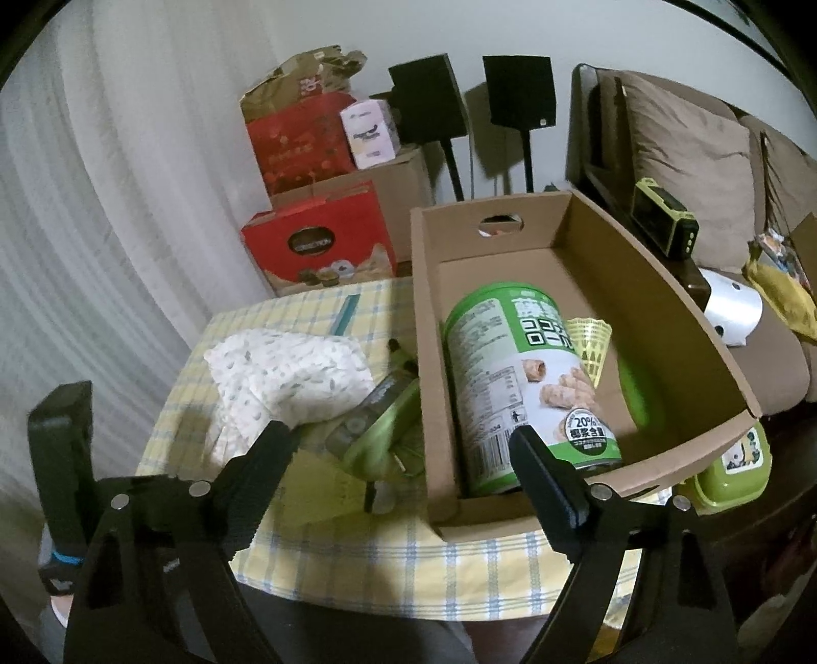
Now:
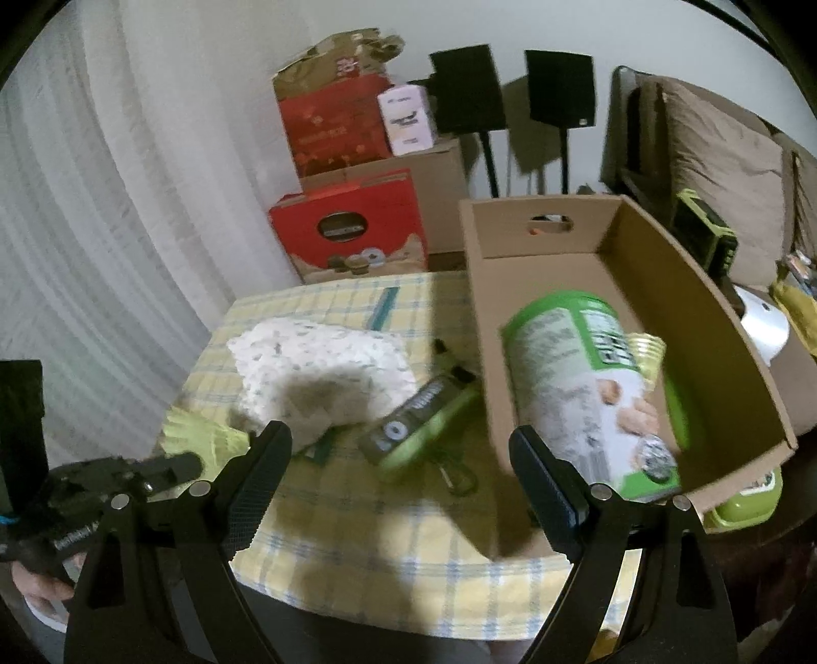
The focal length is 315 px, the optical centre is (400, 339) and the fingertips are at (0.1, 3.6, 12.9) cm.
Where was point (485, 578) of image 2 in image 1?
[442, 559]
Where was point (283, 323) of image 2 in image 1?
[253, 334]
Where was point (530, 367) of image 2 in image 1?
[463, 355]
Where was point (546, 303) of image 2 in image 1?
[481, 296]
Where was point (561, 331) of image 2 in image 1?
[491, 319]
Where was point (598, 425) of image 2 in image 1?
[522, 401]
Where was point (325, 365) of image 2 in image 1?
[289, 370]
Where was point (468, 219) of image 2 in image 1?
[417, 226]
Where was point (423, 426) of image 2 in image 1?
[379, 419]
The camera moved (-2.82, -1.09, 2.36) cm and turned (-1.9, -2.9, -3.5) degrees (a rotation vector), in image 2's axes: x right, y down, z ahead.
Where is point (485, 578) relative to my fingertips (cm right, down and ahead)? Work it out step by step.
Same point in image 1: (442, 559)
Lens distortion: too large to triangulate
Depth ≈ 16.5 cm
Right of the camera ≈ 5.9 cm
Down from the camera ≈ 16.5 cm
From the fingertips = (right, down, depth) - fingertips = (5.9, 16.5, 16.5) - (0.1, 3.6, 12.9) = (5.8, 12.9, 3.6) cm
Between the fingers? no
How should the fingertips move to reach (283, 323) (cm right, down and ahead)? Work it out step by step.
Same point in image 1: (253, 334)
Lens distortion: too large to triangulate
Depth ≈ 31.9 cm
Right of the camera ≈ -12.5 cm
Down from the camera ≈ -1.7 cm
From the fingertips = (right, down, depth) - fingertips = (-12.5, -1.7, 31.9) - (0.1, 3.6, 12.9) = (-12.6, -5.3, 19.0) cm
Between the fingers? no
